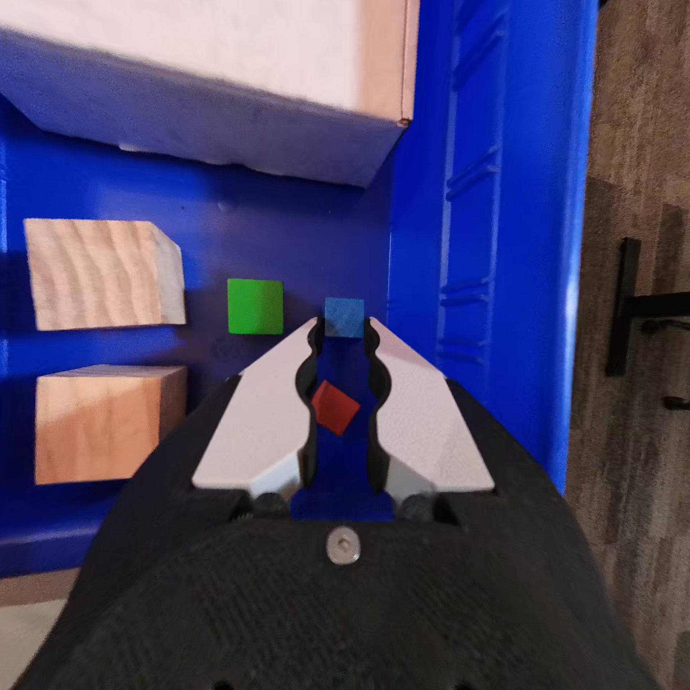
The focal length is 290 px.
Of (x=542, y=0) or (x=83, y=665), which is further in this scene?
(x=542, y=0)

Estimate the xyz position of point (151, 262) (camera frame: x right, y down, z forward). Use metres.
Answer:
(-0.073, -0.031, 0.109)

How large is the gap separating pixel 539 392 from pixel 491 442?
30 mm

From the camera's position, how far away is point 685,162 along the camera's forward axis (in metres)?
1.24

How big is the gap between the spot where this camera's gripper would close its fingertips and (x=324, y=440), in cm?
7.1

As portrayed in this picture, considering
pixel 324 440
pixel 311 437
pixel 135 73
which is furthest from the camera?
pixel 324 440

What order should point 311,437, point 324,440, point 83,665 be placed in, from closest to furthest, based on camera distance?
point 83,665 → point 311,437 → point 324,440

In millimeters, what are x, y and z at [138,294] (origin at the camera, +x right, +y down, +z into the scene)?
(-78, -19, 109)

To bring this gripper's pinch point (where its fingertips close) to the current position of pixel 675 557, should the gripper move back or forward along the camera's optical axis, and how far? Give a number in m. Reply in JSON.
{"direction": "forward", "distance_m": 1.239}

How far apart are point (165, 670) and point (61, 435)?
10.4 centimetres

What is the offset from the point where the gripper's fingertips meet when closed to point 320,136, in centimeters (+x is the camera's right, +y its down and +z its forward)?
(-1.1, -7.5, -2.9)

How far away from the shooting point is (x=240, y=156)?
13.9 cm

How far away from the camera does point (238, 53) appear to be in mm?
99

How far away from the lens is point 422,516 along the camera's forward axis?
0.189ft

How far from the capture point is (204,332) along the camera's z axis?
150 millimetres

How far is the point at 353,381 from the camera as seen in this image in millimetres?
171

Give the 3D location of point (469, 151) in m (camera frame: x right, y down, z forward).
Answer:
(0.050, -0.078, 0.117)

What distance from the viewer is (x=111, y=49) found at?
0.09 meters

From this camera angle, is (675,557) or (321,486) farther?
(675,557)

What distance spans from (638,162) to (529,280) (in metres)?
1.72

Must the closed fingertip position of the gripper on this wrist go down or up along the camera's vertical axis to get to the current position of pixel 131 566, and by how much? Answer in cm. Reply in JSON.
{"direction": "down", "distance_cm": 5.3}

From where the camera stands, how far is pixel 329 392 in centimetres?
15.0

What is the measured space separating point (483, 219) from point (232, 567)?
0.416 feet

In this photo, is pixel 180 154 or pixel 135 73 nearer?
pixel 135 73

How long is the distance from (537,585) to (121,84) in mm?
177

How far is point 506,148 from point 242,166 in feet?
0.40

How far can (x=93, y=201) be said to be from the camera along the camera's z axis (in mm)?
135
